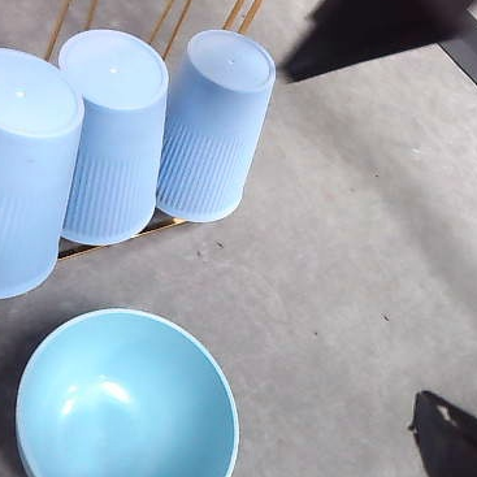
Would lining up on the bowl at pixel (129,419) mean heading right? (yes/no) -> no
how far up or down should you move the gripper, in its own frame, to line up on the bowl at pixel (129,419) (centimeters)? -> down 13.6cm
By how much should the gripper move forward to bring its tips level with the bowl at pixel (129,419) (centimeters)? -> 19.5cm
